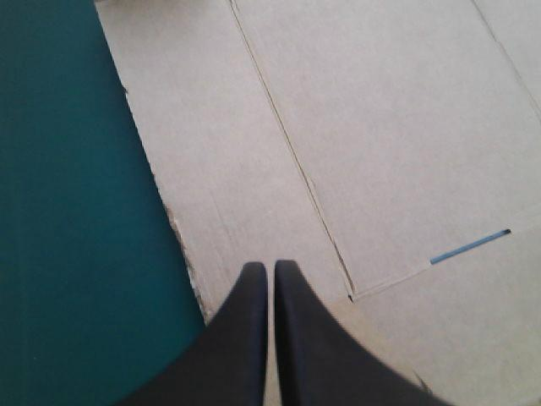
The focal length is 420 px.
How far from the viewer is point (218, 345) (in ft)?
0.249

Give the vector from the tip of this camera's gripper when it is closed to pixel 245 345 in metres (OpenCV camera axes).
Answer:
(-0.005, -0.002, -0.044)

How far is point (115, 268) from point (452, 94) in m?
0.265

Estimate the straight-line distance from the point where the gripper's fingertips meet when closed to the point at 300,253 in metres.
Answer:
0.168

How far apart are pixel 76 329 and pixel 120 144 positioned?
0.419 ft

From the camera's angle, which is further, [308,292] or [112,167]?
[112,167]

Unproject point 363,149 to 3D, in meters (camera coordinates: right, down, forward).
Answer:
(0.069, -0.023, 0.296)

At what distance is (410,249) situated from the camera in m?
0.286

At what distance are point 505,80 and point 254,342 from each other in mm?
300

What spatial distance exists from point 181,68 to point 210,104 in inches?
1.37

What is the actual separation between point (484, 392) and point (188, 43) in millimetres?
313

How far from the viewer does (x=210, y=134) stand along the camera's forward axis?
29.9 cm

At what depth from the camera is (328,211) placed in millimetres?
290

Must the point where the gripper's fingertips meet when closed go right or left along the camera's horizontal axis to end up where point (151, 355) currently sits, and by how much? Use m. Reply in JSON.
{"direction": "left", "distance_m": 0.077}

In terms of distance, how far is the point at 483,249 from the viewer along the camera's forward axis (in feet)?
0.937

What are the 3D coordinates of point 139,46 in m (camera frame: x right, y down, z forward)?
(-0.094, -0.100, 0.311)

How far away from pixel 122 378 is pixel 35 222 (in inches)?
4.74

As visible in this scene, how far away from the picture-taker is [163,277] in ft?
0.932

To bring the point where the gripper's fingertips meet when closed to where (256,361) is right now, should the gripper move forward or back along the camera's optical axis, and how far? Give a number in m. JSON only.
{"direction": "back", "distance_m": 0.049}

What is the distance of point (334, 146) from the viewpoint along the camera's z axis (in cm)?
29.7

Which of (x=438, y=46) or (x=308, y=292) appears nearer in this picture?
(x=308, y=292)

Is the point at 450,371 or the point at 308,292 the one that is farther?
the point at 450,371

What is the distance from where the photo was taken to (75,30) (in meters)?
0.314

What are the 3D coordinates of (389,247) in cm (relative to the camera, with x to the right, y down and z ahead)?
(8.3, 4.5, 28.6)

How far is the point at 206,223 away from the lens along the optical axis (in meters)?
0.289
